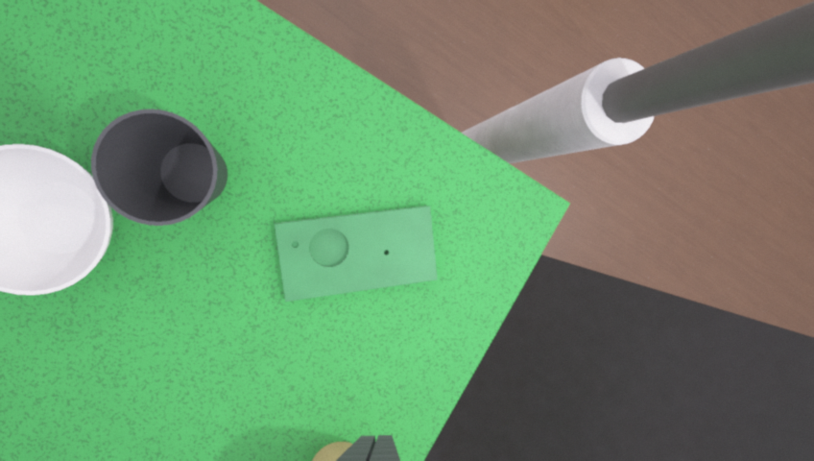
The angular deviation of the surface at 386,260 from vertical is 90°.
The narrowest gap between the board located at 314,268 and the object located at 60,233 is 13.0 centimetres.
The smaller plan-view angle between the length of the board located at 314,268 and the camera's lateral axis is 6°.
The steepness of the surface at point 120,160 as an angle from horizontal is 80°.
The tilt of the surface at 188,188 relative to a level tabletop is 0°.
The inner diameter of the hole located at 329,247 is 3.9 centimetres.
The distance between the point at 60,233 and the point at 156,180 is 9.9 centimetres.
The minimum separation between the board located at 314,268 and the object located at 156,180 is 5.5 centimetres.
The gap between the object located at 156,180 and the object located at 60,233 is 2.2 centimetres.
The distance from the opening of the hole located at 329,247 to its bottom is 0.5 centimetres.
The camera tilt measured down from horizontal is 79°.
